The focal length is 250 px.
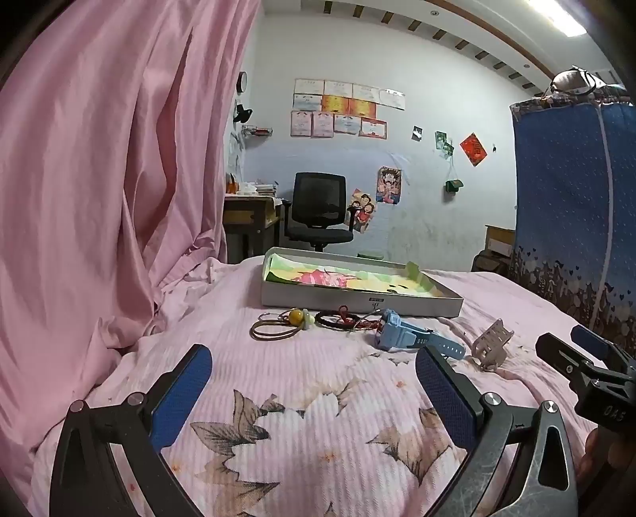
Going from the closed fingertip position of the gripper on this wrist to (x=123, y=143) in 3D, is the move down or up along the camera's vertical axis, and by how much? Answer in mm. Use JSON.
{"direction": "up", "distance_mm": 281}

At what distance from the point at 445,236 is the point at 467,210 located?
0.43 m

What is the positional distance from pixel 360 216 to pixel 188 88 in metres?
1.89

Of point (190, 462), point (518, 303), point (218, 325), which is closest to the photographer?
point (190, 462)

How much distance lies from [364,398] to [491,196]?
3.15m

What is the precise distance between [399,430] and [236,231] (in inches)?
44.49

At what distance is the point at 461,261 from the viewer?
2457mm

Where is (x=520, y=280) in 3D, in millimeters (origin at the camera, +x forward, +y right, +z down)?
(1121, 1287, 21)

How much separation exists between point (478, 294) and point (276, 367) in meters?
0.57

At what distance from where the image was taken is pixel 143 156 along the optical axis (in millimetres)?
373

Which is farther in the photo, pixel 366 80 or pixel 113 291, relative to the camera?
pixel 366 80

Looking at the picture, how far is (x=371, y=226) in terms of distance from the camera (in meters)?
2.31

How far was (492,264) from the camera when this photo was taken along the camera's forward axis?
137.3cm

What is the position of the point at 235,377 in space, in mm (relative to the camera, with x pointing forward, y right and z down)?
(172, -61, 78)

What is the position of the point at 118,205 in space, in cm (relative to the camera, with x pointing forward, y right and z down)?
(32.9, -36.0, -13.1)

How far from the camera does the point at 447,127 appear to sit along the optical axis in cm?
202.6

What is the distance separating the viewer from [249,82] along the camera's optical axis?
1.72 metres

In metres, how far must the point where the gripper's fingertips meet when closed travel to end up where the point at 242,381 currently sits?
0.08

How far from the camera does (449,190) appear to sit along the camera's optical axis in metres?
2.20

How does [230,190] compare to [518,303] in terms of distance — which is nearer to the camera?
[518,303]

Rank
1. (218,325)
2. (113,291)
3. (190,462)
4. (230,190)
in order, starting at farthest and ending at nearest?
(230,190), (113,291), (218,325), (190,462)

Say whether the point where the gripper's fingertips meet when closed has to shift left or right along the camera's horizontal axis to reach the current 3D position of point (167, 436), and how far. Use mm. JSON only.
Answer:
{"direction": "left", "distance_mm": 50}

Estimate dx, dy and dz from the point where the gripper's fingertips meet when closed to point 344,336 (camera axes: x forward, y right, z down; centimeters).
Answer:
(12.8, 3.2, 3.0)

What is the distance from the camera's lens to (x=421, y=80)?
1858 mm

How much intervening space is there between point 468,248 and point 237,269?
273.4 centimetres

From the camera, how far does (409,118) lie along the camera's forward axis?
200.2 cm
